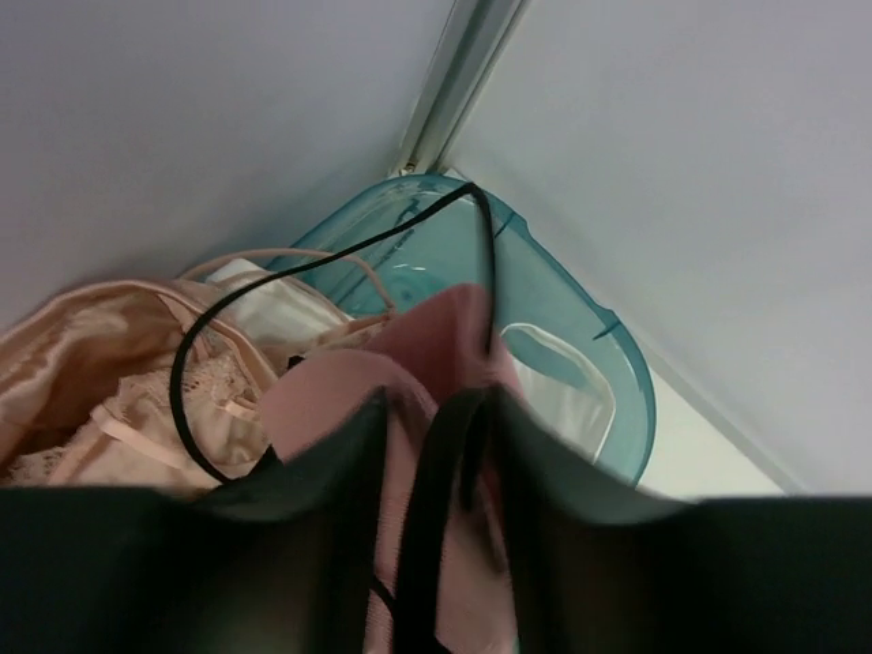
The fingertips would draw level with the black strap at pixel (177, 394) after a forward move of 3.8 cm.
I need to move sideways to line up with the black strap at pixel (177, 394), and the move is 10.8 cm left.
